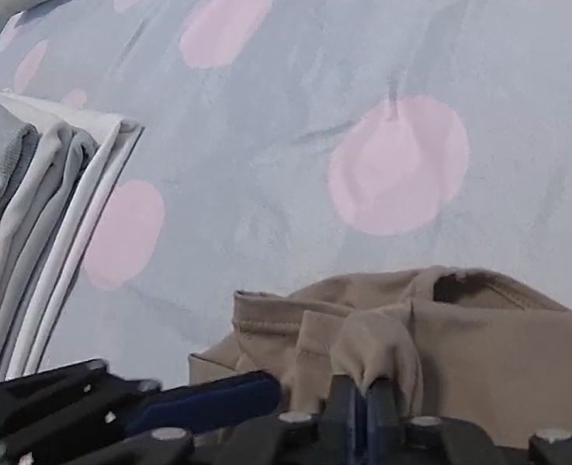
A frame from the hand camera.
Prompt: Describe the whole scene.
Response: A dark gripper at the bottom of the view is pinching a piece of brown cloth. The cloth lies on a pale grey-blue sheet with pink spots. At the left edge is a stack of folded fabric in white and grey.

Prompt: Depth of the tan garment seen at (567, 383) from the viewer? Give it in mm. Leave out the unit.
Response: 150

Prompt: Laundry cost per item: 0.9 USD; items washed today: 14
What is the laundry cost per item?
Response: The laundry cost is 0.9 USD per item.

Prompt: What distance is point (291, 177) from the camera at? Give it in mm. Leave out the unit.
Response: 285

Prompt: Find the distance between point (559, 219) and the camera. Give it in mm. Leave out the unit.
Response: 203

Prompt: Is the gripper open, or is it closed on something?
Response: Closed, pinching some fabric

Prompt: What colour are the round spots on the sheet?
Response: Light pink

